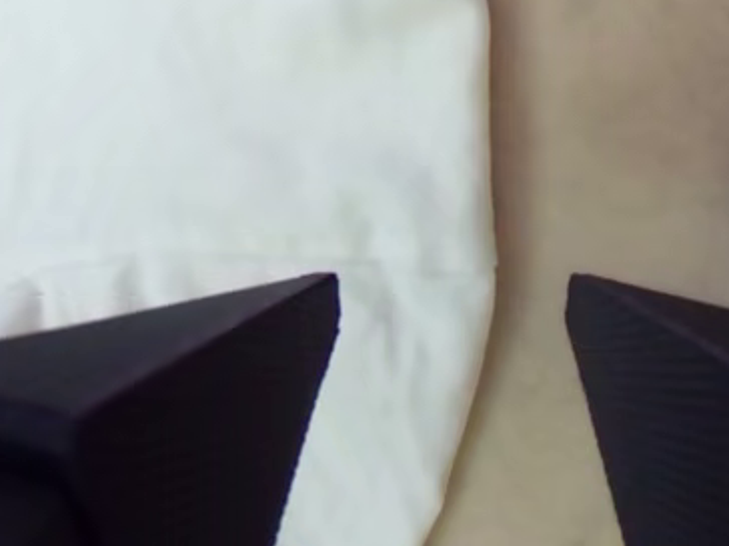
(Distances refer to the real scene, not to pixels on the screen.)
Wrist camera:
The distance separating the point at (273,233) and the point at (347,473) is roughly 7.5 cm.
In this image, the depth of the shirt at (177,37) is roughly 16.5 cm.
Of the point at (273,233) and the point at (473,109), the more distant from the viewpoint is the point at (273,233).
The distance between the lens and the point at (491,375) is 16.8 cm.
The direct distance between the point at (77,55) and the shirt at (177,37) works out to 3.9 cm.
